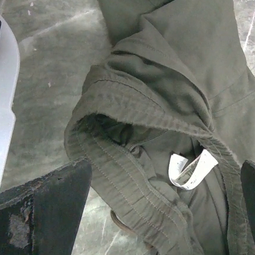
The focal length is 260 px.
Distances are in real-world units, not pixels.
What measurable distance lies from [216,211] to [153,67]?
0.21 metres

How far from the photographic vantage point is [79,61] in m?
0.29

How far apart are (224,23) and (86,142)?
0.20 m

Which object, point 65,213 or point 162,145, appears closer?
point 65,213

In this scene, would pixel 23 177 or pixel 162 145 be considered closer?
pixel 23 177

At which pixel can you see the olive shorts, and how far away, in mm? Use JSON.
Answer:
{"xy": [174, 107], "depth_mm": 287}

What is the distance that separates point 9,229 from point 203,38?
10.25 inches

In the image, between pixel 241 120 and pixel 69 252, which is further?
pixel 241 120

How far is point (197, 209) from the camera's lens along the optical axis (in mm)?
323

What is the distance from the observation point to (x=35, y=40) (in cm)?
27.3

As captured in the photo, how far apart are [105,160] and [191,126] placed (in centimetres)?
9.1

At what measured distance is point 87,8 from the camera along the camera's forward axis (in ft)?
0.95

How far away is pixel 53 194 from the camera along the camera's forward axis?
0.11 m

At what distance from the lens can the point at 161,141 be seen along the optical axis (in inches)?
11.93

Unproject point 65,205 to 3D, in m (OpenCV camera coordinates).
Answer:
(-0.027, 0.035, 0.121)

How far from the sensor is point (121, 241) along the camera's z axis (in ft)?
1.00

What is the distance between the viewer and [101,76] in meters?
0.24

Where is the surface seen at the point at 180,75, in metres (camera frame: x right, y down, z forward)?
(0.054, -0.054, 0.258)
